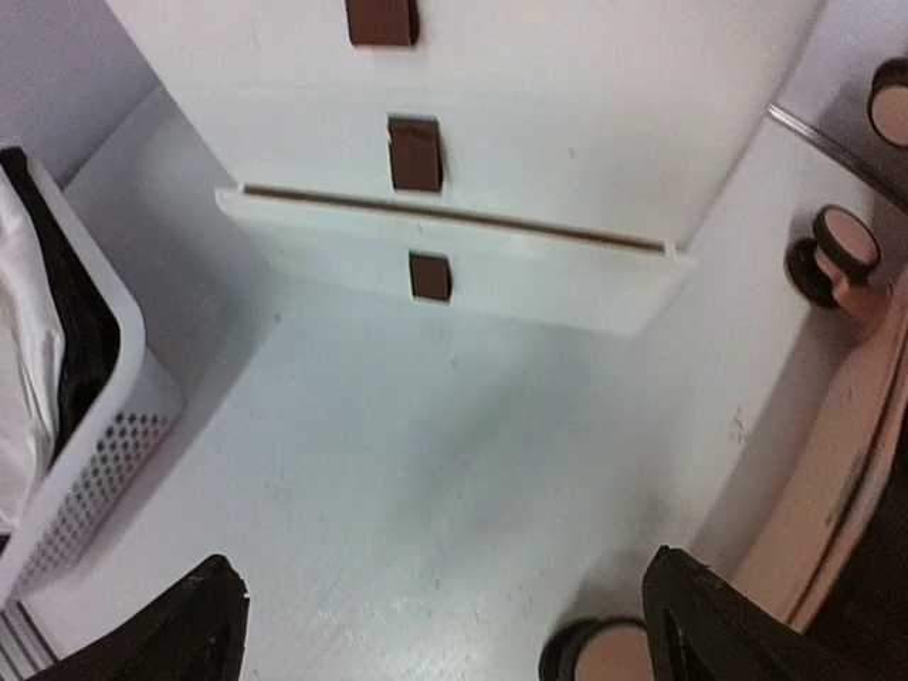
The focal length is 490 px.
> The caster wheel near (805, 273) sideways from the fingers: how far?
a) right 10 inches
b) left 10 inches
a)
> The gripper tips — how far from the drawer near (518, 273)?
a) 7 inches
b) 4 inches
a)
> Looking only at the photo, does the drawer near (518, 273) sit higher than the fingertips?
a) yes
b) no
a)
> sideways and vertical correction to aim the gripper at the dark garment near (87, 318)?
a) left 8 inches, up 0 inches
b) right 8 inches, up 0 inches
a)
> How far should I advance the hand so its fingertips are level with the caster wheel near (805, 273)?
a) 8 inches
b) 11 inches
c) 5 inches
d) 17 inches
a)
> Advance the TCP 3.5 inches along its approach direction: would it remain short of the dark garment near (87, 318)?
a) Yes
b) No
a)
